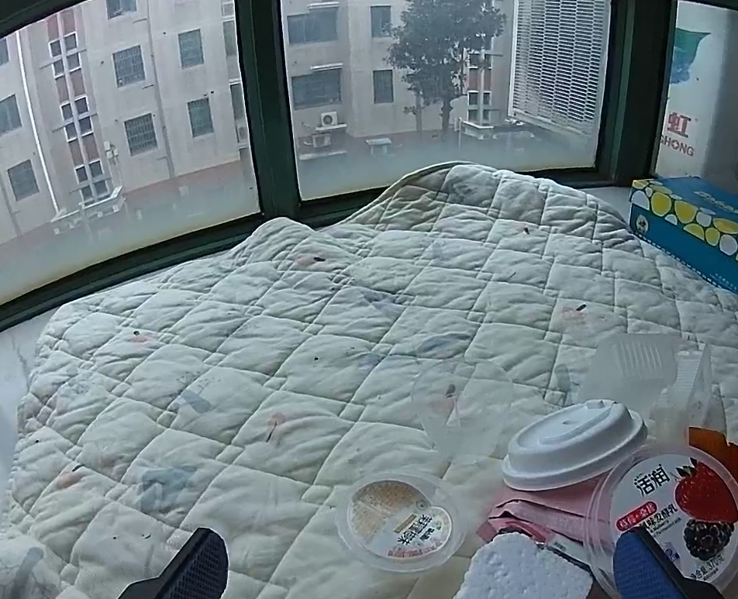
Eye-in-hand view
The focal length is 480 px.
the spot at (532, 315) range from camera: 436 millimetres
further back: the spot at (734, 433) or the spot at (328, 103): the spot at (328, 103)
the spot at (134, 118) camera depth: 557 millimetres
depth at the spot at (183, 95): 565 millimetres
